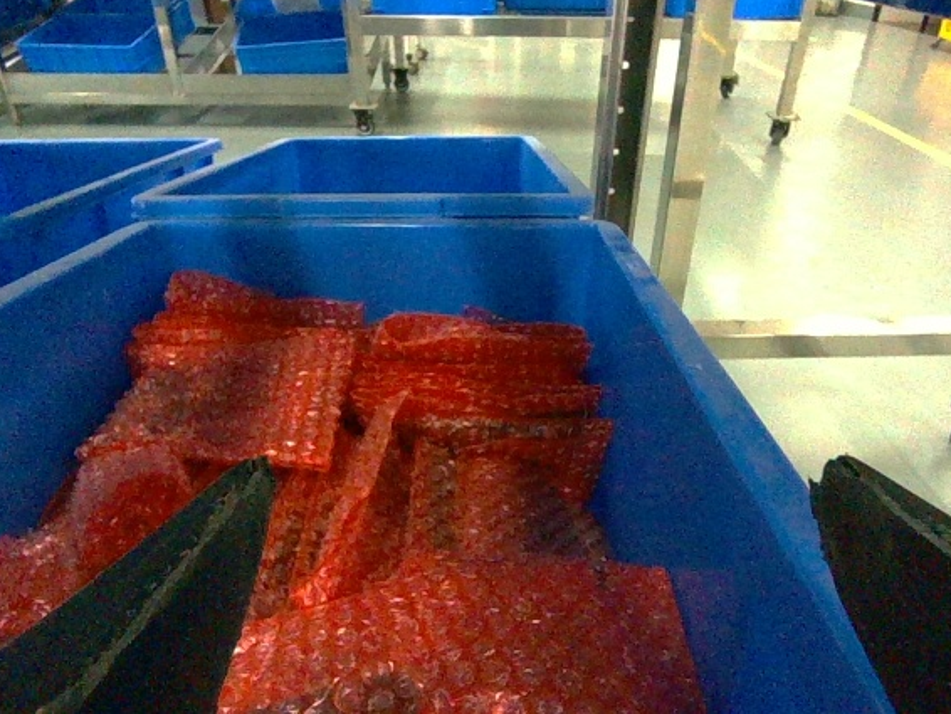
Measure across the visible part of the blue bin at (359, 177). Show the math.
Physical size ≈ 34.6 cm
Edge pixels: (180, 179), (571, 175)
Size in pixels = sqrt((571 - 180)^2 + (179 - 175)^2) = 391 px
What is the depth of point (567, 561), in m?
0.265
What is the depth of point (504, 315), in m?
0.513
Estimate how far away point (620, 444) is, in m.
0.364
